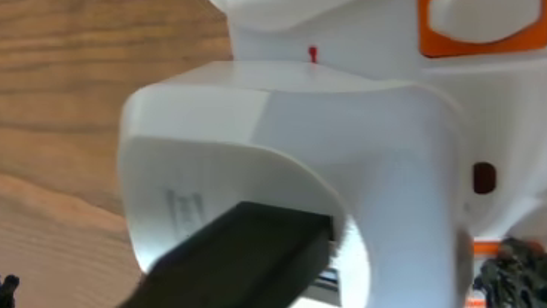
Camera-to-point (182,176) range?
The camera is 3.5in from point (182,176).
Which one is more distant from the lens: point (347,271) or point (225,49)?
Looks like point (225,49).
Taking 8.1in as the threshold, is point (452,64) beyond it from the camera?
no
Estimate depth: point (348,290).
About 3.1in.
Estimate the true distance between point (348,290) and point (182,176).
I get 1.4in.
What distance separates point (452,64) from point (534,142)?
Best guess: 0.8in.
